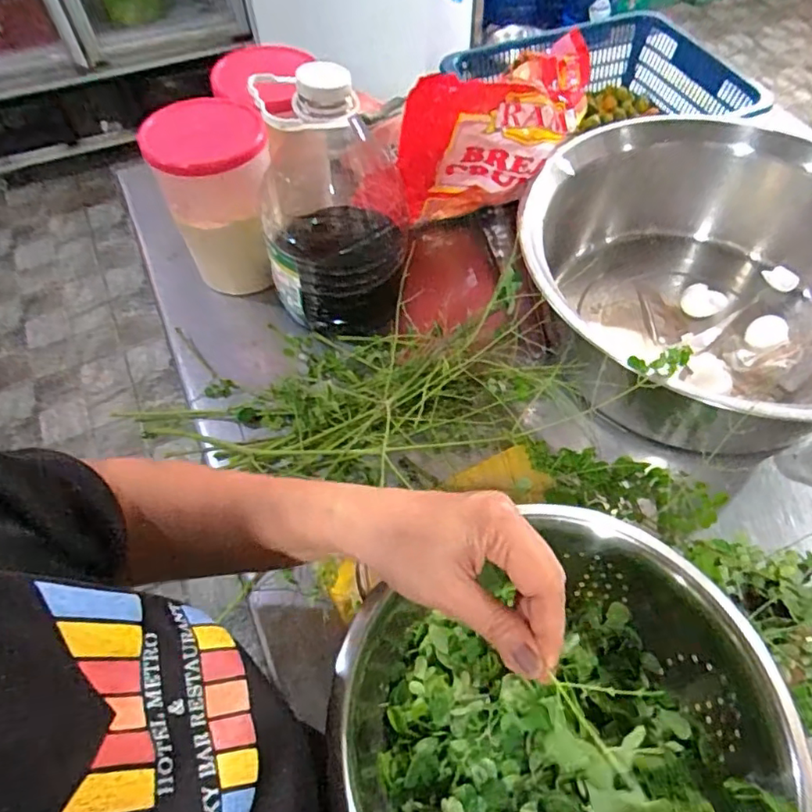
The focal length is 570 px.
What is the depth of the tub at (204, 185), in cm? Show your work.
Opposite edges: (211, 97), (219, 293)
Physical size ≈ 23.1 cm
Apparent size = √((219 - 211)² + (293 - 97)²) = 196 px
Depth = focal length · physical size / apparent size = 570 · 23.1 / 196 = 67.2 cm
